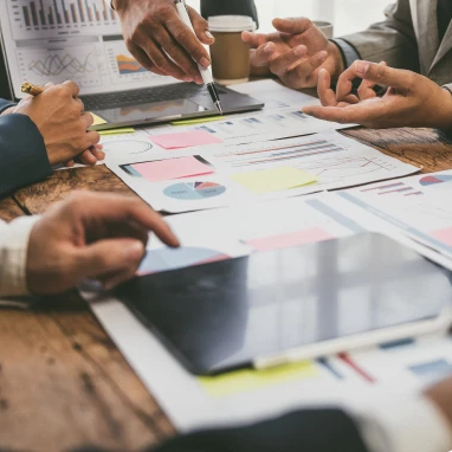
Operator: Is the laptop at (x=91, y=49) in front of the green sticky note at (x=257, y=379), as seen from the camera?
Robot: nope
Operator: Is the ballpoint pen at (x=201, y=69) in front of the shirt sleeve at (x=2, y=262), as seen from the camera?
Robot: nope
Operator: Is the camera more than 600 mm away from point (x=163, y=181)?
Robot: yep
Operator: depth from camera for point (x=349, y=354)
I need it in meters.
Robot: 0.772 m
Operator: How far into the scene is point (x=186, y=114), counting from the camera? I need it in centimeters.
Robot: 128.5 cm
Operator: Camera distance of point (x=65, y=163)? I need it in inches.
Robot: 44.7 in
